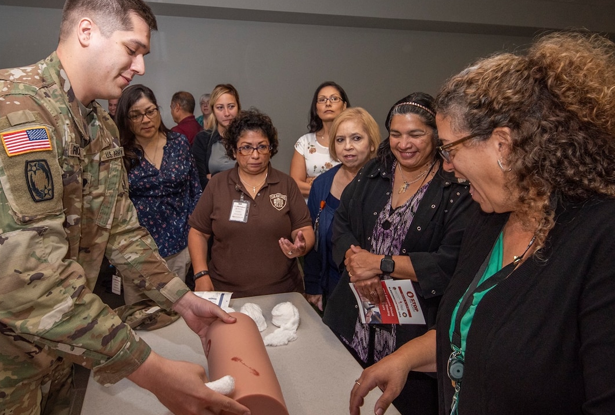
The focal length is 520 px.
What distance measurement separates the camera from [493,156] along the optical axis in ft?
3.01

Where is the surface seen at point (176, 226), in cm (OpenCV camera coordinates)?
(-78, 11, 308)

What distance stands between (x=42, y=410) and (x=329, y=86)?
2957 mm

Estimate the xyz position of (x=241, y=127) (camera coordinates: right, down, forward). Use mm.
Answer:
(-331, -397, 2583)

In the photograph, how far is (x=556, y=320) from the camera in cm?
77

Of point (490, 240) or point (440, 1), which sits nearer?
point (490, 240)

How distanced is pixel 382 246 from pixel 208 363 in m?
0.92

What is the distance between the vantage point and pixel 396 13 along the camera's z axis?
6.91m

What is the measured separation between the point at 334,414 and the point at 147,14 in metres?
1.06

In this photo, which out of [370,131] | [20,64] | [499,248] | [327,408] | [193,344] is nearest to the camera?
[499,248]

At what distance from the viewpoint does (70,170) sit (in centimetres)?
112

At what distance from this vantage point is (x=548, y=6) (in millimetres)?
7491

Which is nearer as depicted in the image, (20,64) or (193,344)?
(193,344)

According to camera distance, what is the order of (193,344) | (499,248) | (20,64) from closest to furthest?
1. (499,248)
2. (193,344)
3. (20,64)

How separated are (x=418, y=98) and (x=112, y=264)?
1233mm

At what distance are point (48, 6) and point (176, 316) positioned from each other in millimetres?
5751

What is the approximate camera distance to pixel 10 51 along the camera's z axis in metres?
6.09

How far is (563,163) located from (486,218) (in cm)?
31

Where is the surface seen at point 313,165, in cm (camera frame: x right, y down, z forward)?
(4, -29, 360)

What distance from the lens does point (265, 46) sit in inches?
282

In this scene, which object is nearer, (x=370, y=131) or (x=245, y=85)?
(x=370, y=131)

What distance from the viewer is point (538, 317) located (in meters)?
0.79

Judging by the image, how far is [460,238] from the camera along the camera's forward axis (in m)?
1.71
